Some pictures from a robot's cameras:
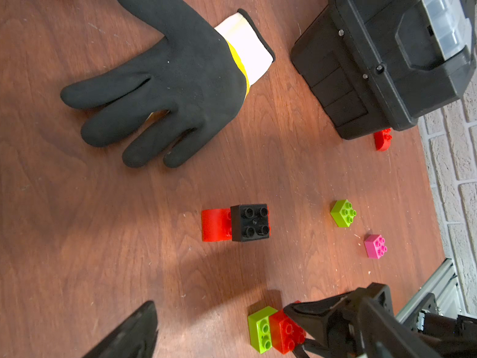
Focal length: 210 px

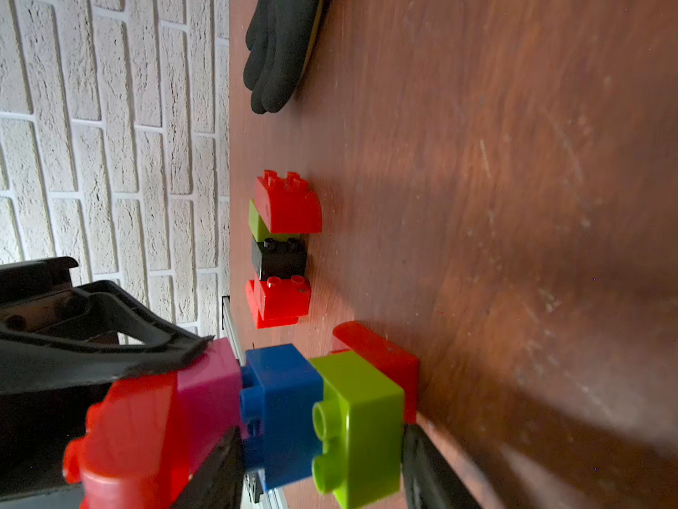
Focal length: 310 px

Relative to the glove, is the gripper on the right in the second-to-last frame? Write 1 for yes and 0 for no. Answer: 1
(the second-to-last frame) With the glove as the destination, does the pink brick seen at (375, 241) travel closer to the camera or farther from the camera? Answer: closer
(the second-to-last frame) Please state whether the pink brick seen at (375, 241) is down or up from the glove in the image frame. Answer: down
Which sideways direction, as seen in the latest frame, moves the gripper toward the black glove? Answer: left
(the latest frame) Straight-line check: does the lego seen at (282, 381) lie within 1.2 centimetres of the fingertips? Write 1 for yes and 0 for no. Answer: 0
